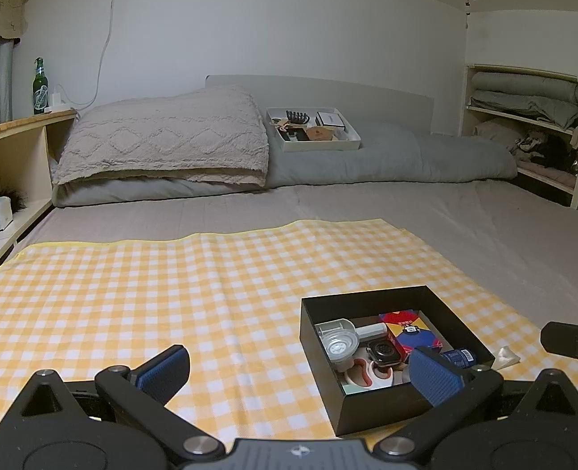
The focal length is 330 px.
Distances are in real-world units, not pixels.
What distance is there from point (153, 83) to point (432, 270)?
1231mm

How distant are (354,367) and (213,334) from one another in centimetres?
20.7

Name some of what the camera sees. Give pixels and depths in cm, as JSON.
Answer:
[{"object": "black box", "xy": [389, 400], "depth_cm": 29.4}, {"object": "green bottle", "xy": [40, 86], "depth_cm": 97.1}, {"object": "folded beige blanket", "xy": [166, 137], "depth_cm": 96.9}, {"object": "yellow-and-white checked cloth", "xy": [166, 284], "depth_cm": 58.3}]

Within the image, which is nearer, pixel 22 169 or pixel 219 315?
pixel 219 315

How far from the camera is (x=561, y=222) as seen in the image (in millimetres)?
947

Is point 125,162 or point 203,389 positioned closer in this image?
point 203,389

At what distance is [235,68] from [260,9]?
0.981 ft

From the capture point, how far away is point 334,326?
1.501 ft

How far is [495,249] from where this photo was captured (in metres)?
0.767

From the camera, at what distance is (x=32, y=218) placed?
2.482ft

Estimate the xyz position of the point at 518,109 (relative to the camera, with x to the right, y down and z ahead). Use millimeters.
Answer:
(1132, -666, 1301)

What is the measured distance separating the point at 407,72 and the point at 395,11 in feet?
1.108

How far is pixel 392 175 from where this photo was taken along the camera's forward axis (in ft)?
4.222

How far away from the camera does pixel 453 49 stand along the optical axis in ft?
4.902

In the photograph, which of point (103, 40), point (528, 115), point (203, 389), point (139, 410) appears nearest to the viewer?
point (139, 410)

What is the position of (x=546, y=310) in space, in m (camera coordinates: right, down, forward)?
(0.521, 0.137, 0.515)

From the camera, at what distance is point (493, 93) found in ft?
4.756

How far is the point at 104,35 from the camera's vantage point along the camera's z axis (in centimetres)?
103.3
